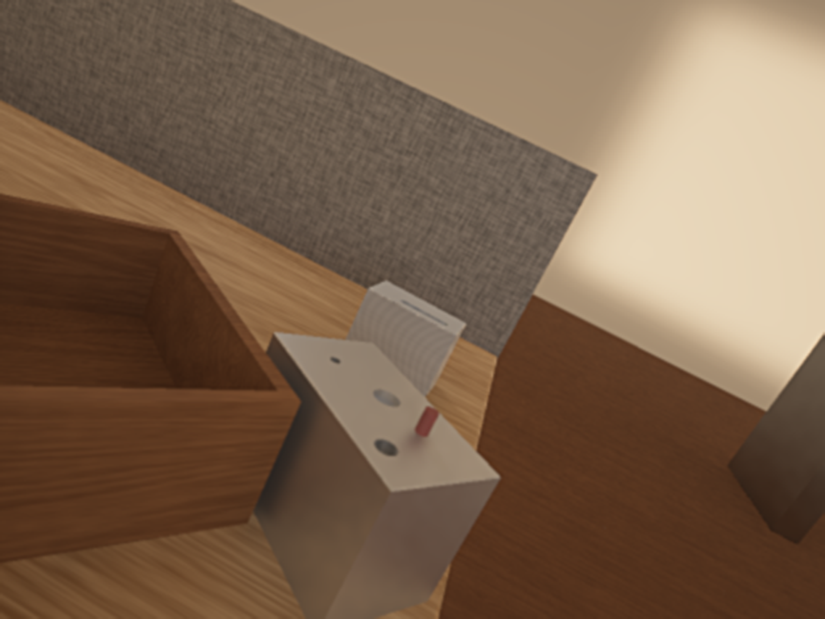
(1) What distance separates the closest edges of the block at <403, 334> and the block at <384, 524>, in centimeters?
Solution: Approx. 11.4 cm
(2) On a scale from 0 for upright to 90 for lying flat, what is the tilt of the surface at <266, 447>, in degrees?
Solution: Approx. 0°
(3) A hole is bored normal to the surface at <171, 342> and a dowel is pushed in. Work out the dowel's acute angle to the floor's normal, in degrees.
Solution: Approx. 90°
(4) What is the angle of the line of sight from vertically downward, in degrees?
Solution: Approx. 73°
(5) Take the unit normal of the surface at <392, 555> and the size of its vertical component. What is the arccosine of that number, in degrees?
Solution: Approx. 90°
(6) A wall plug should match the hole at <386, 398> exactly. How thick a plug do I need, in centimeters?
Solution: Approx. 1.2 cm
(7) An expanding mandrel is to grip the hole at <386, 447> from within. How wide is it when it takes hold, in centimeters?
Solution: Approx. 0.9 cm
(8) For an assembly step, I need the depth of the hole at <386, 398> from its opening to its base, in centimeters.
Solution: Approx. 0.3 cm
